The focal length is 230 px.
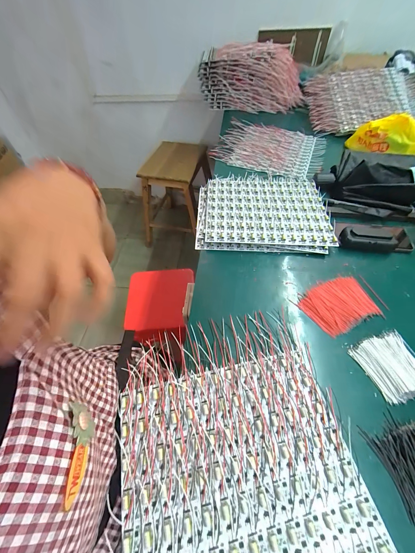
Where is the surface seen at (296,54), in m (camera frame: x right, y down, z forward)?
(0.374, -0.933, 0.945)

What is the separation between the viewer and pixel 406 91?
0.804 m

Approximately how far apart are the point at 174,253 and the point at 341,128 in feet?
3.016

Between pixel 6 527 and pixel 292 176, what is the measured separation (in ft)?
2.590

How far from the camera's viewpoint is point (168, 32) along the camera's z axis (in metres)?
0.653

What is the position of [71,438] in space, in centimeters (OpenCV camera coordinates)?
(-11.1, 13.2, 18.4)

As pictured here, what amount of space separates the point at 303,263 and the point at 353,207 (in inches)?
8.84

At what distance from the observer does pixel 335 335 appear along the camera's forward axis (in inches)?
15.24

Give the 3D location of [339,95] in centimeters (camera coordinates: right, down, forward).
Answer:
(46.0, -63.2, 78.5)

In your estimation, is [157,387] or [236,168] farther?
[236,168]

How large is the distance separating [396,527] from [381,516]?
0.058ft

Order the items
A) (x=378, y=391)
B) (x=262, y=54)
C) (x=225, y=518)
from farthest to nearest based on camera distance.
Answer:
(x=262, y=54)
(x=378, y=391)
(x=225, y=518)

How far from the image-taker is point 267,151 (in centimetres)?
73.4

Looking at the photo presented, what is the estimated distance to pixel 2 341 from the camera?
0.164 metres

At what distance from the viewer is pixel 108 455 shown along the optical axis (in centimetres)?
26.5

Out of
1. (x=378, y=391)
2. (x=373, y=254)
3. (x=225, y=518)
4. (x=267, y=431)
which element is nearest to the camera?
(x=225, y=518)

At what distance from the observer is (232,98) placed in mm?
901

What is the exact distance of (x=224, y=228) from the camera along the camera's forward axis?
51.4 centimetres

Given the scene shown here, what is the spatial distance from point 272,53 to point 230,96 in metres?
0.188

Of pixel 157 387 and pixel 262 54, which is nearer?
pixel 157 387

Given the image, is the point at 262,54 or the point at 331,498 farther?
the point at 262,54

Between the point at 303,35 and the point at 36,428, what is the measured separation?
1.312m

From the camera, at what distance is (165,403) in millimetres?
325
